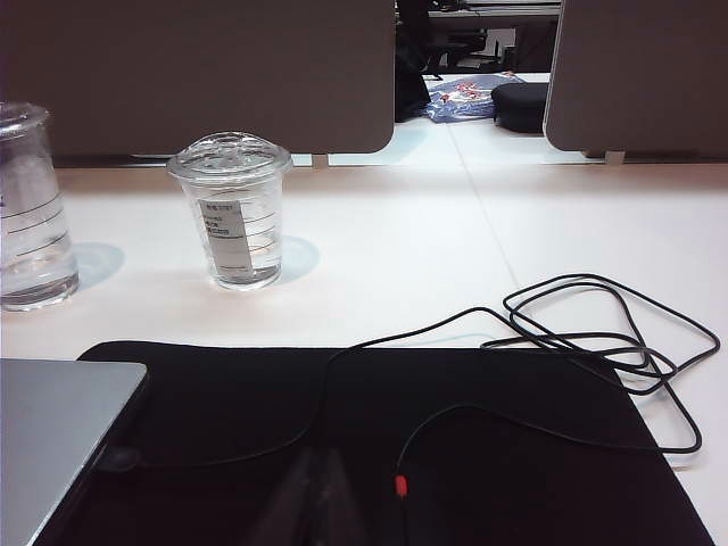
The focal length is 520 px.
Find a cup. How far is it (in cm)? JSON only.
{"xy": [29, 217], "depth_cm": 39.0}
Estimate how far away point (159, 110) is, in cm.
67.4
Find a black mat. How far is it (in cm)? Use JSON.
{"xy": [455, 456], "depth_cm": 27.9}
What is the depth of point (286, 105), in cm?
66.6
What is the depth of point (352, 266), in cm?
47.5
